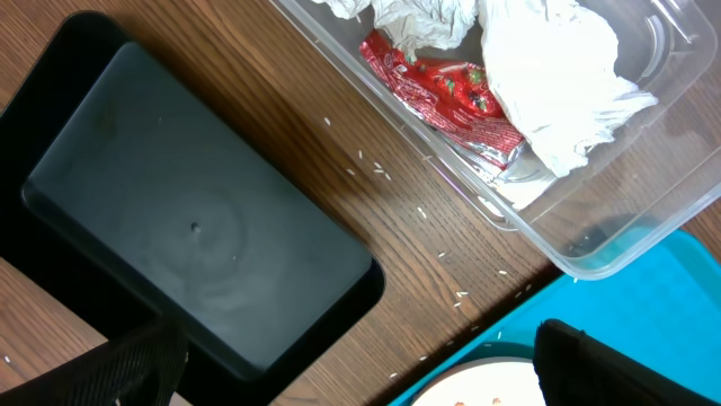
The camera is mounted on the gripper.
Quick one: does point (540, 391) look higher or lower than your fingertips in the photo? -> lower
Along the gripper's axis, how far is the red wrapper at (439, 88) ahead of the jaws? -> approx. 0.170m
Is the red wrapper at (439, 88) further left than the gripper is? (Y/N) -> N
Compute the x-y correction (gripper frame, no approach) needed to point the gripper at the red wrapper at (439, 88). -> 0.050m to the right; 0.036m up
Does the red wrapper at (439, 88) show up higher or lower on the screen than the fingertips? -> higher
